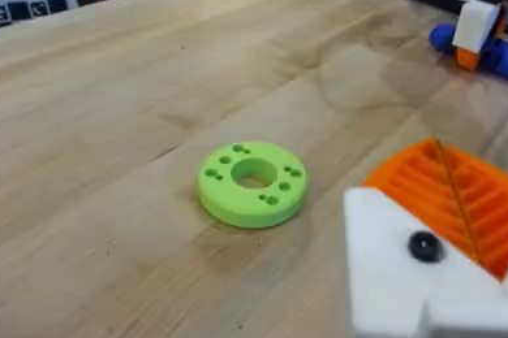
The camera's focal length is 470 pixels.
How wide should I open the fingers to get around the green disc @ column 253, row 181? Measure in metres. 0.086
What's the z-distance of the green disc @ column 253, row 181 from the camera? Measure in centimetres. 40.4
